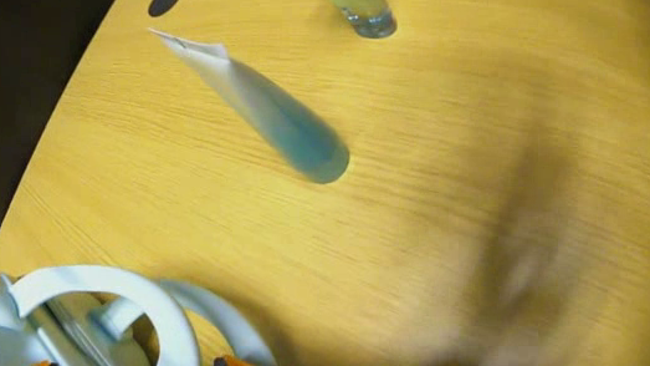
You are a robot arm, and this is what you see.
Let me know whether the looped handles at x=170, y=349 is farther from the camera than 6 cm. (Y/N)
Y
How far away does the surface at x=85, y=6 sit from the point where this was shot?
Depth: 33.4 cm.
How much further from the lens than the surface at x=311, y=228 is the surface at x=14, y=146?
It's 8.4 cm deeper.
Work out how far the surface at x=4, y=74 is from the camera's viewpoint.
About 27.5 cm from the camera.
